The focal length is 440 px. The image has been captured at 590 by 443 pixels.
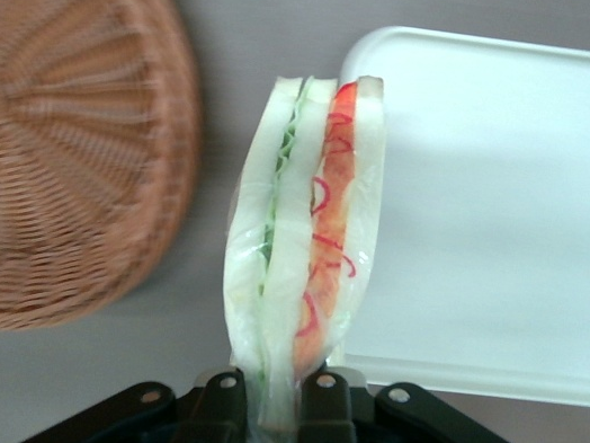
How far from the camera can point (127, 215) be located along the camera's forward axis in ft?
1.008

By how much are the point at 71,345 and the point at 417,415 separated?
1.146 ft

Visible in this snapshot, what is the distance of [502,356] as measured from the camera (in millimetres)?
346

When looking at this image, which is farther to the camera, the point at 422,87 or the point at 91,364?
the point at 91,364

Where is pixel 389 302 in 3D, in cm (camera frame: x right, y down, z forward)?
(7.3, 6.3, 33.7)

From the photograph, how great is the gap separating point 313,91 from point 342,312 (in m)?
0.090

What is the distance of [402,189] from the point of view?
305mm

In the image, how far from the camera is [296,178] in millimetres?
146

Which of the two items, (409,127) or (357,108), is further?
(409,127)

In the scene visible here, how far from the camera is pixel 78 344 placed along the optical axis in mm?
372

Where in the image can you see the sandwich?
[306, 238]

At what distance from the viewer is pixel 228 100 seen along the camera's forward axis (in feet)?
0.964

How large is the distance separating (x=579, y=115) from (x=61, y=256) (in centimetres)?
37.3

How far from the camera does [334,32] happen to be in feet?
0.900

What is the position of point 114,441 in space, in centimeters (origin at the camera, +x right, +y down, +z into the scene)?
(-3.9, 4.8, 9.9)

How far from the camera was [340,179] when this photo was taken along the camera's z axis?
0.146 m

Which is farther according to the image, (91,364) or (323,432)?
(91,364)

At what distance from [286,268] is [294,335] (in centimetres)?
2.0
